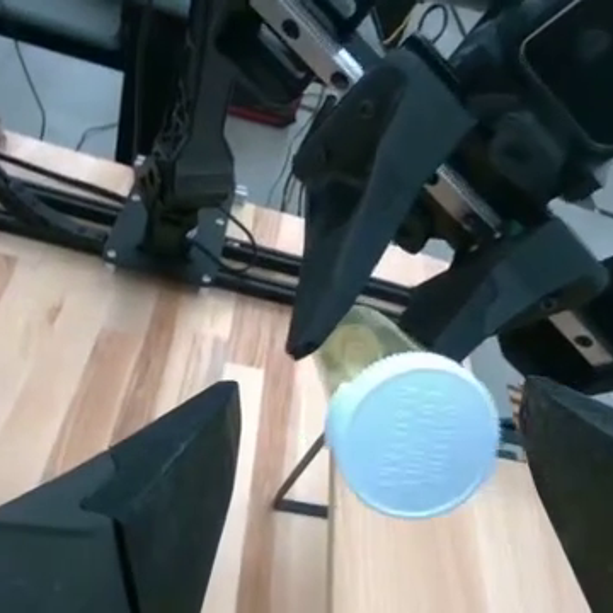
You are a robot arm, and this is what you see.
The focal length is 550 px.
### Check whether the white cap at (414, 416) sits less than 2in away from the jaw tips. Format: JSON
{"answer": true}

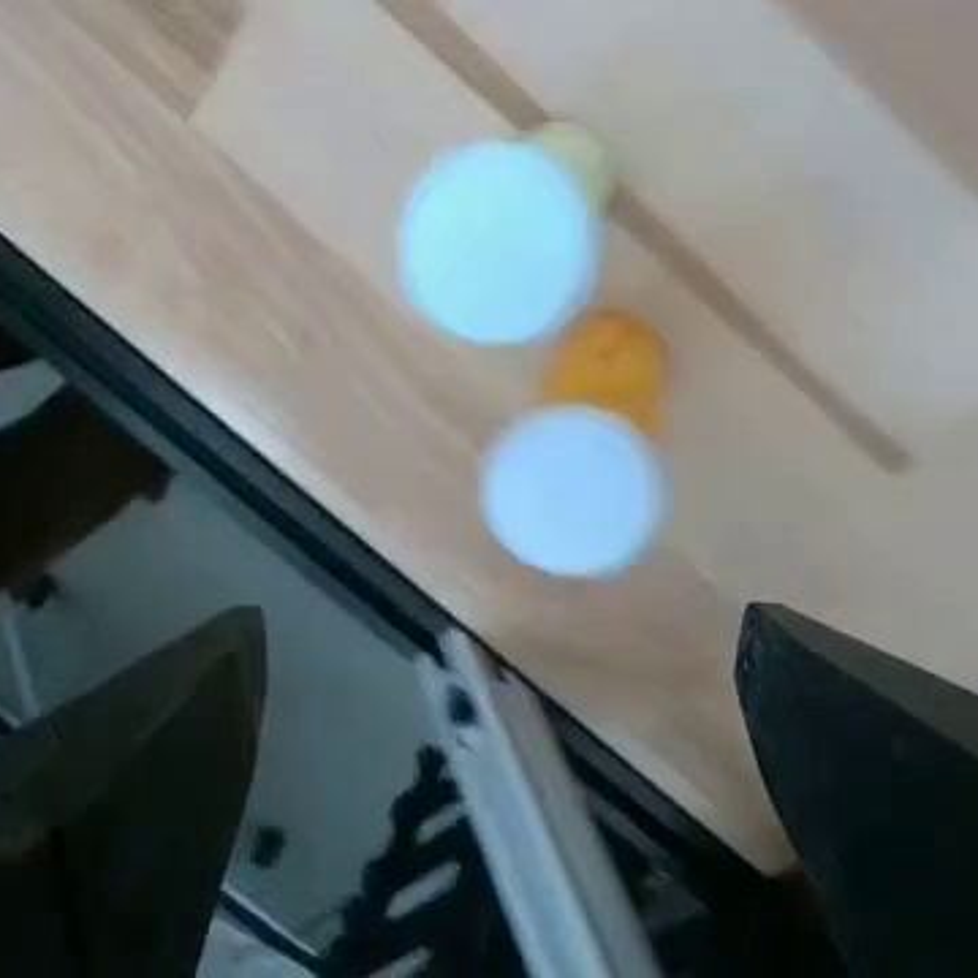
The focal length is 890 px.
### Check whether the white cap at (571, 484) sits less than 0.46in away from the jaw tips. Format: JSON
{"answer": false}

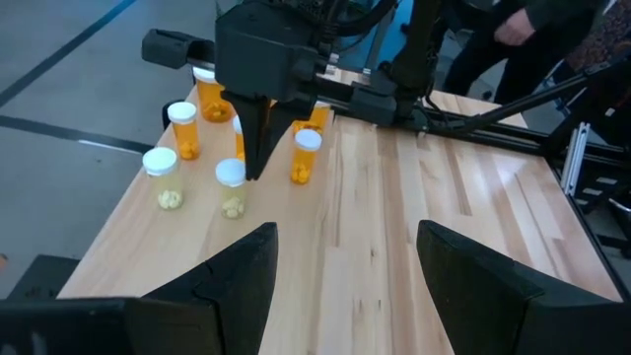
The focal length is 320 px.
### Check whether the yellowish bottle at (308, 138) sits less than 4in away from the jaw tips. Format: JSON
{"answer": false}

